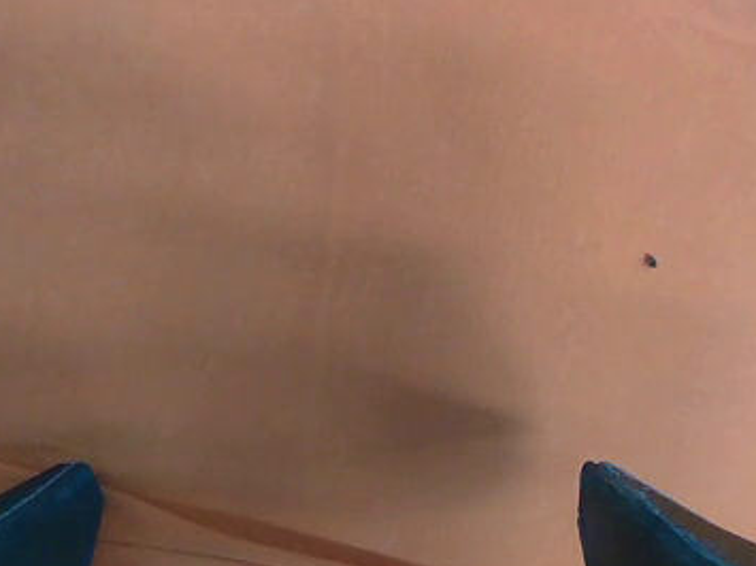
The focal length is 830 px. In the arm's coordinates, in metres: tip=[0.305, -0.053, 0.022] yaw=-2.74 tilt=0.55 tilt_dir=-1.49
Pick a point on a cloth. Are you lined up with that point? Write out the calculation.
Cloth: at (241, 167)
Where the gripper would land: (324, 449)
Offset right in the image ≈ -0.014 m
Offset up in the image ≈ 0.054 m
Image right, in the arm's axes = (cos(yaw), sin(yaw)) = (cos(-2.74), sin(-2.74)) = (-0.920, -0.391)
Image up, in the arm's axes = (-sin(yaw), cos(yaw)) = (0.391, -0.920)
Move = offset right × image right + offset up × image up = -0.014 × (-0.920, -0.391) + 0.054 × (0.391, -0.920) = (0.034, -0.044) m
New position = tip + move = (0.305, -0.053) + (0.034, -0.044) = (0.339, -0.097) m
Distance to move = √(0.034² + (-0.044)²) = 0.056 m
Lined up (within 0.02 m)? 0.056 ≥ 0.02, so no
